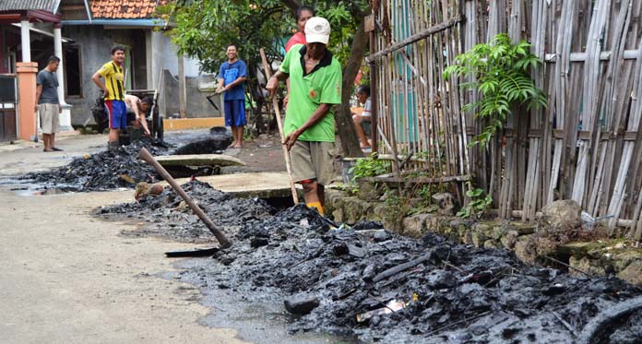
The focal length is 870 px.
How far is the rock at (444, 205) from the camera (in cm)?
732.0
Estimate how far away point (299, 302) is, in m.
5.031
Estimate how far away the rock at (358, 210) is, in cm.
885.9
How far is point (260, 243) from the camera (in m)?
6.668
